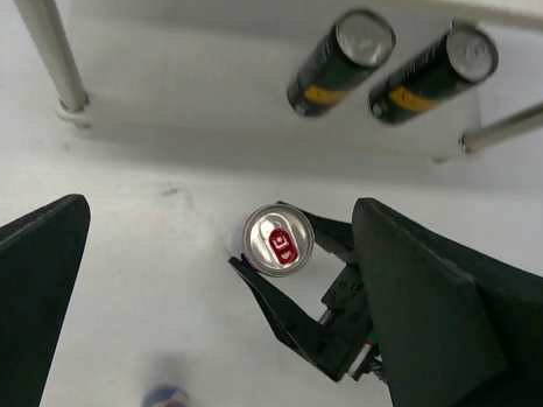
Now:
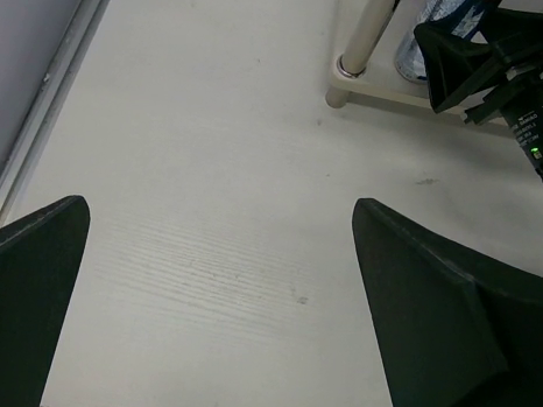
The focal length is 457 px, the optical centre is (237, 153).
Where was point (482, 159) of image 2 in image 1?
[224, 161]
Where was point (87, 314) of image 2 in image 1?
out of view
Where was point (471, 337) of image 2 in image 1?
on the gripper
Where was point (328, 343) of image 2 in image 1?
[77, 356]
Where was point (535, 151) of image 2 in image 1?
moved
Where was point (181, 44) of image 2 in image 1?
out of view
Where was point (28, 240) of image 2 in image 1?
on the gripper
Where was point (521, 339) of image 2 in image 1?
on the gripper
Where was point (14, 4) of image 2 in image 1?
out of view
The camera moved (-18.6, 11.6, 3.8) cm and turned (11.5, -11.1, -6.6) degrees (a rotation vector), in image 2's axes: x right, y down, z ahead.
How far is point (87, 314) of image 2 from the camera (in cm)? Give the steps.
Match in image 1: out of view, so can't triangulate
Estimated depth ≈ 40.5 cm
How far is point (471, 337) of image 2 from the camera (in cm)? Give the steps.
Match in image 1: it moves with the camera, so can't triangulate
Estimated depth ≈ 7.5 cm
